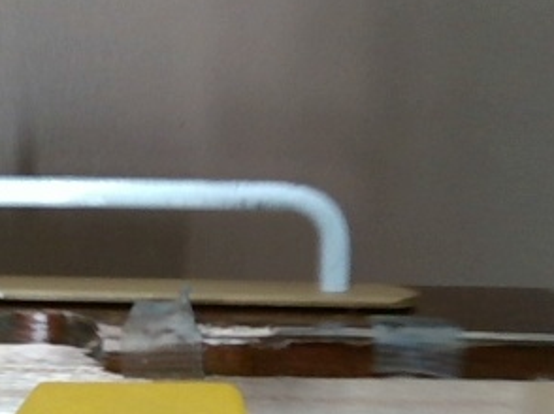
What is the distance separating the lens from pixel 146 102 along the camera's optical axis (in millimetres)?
351

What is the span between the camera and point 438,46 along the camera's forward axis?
0.358 metres

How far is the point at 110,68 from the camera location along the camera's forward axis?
34.8 cm

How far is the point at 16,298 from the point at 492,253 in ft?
0.822

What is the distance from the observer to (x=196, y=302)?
0.201 m

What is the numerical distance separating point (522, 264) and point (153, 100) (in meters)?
0.198

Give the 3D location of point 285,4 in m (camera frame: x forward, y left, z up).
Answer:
(0.350, -0.003, 0.094)

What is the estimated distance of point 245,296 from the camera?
204mm

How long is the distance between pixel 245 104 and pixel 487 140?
11.6 cm

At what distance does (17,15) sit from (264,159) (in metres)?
0.136

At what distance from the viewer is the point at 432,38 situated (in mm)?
358

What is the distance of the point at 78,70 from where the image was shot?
1.137ft

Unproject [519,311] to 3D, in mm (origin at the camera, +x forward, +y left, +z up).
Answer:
(222, -70, -31)

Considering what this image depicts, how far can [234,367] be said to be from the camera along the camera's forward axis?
0.586ft
